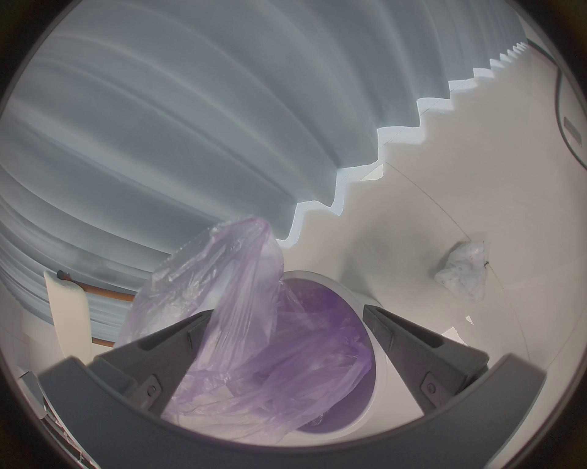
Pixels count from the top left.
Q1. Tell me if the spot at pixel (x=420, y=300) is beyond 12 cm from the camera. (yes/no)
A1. yes

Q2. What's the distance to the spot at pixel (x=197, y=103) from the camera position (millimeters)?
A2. 213 mm

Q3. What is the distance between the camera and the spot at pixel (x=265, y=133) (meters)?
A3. 0.268 m

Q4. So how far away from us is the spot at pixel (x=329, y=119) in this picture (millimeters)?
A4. 309 mm

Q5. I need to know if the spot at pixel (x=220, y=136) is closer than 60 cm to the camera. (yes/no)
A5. yes

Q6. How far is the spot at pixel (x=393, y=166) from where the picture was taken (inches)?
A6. 14.6 in

